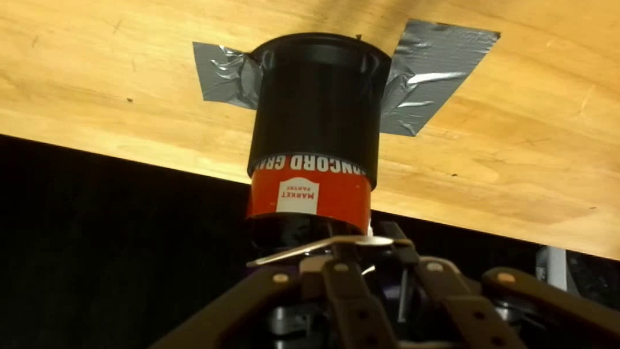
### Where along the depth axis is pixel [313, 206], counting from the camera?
Its depth is about 8.7 inches.

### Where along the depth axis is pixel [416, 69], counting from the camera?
Its depth is about 10.1 inches.

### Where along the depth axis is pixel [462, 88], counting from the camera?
Its depth is about 10.8 inches.

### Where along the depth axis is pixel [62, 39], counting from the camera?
Its depth is about 10.2 inches.

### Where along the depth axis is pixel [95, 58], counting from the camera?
Its depth is about 10.8 inches.

